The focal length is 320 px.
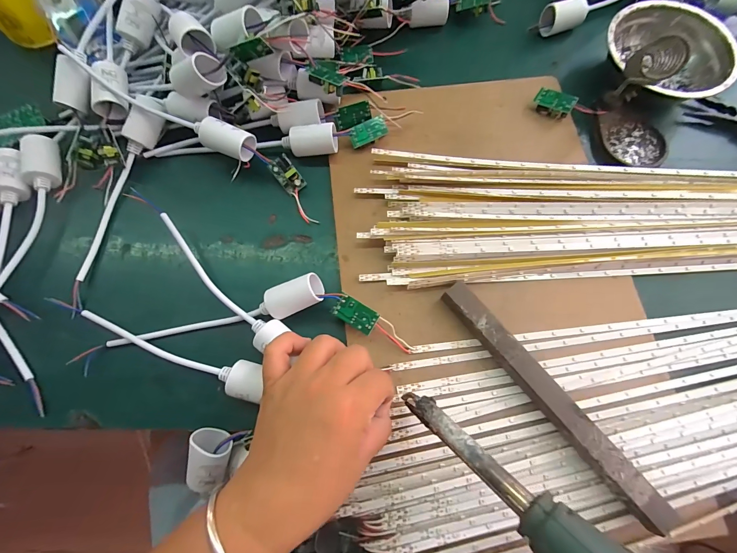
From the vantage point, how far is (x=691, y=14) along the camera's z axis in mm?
337

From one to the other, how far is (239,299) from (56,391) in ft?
0.540

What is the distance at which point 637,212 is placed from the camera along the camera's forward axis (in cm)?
29.7

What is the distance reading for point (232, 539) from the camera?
0.171 metres

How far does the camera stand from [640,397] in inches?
10.31

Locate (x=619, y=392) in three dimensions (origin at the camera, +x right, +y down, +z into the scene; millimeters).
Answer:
(208, 96, 265)

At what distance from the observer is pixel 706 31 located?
333 millimetres

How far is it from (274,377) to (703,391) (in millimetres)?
342

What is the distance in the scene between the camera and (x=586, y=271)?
0.965 ft

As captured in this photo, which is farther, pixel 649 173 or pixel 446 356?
pixel 649 173

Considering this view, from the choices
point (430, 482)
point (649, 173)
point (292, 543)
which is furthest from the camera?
point (649, 173)

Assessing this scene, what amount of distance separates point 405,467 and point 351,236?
198 millimetres

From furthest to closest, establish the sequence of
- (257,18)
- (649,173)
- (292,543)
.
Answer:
(649,173) > (257,18) > (292,543)

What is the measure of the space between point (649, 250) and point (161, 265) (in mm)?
449

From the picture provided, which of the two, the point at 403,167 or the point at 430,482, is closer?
the point at 430,482

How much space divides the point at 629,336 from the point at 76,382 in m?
0.466

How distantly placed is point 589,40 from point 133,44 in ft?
1.564

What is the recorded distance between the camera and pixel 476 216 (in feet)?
0.959

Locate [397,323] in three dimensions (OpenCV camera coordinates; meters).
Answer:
(0.025, 0.041, 0.280)

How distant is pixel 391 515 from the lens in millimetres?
235

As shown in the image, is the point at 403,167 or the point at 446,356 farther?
the point at 403,167

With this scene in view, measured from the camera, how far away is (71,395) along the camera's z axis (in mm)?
261

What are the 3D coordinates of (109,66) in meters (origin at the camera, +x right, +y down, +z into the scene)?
(-0.245, -0.199, 0.302)
